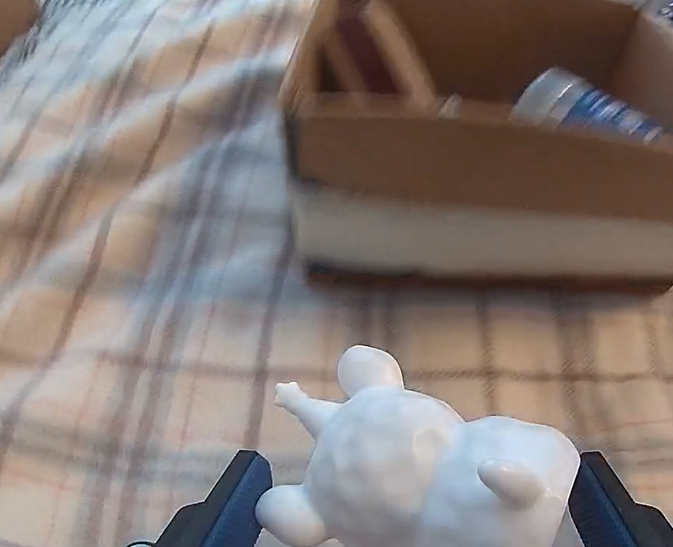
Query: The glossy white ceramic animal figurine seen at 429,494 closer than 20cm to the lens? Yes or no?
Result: Yes
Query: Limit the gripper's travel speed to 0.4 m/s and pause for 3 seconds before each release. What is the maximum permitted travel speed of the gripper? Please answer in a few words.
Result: 0.4 m/s
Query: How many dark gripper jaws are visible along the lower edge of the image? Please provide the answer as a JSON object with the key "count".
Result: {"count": 2}
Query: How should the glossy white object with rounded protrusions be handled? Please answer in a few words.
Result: Grip gently; avoid stressing thin protrusions.
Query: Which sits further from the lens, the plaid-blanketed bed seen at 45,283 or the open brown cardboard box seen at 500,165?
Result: The plaid-blanketed bed
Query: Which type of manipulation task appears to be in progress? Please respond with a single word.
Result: Grasping
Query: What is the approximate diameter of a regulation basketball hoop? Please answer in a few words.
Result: About 46 centimetres (18 inches)
